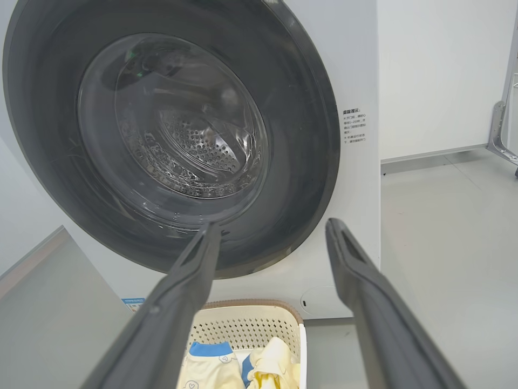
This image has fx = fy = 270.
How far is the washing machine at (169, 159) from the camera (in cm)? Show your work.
Real span ≈ 60.5 cm
Opposite edges: (16, 159), (377, 159)
Apparent span = 377 − 16 = 361 px
Depth = focal length × real span / apparent span = 270 × 60.5 / 361 = 45.2 cm
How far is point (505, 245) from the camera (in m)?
0.719
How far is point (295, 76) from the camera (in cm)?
30.4
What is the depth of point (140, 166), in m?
0.483
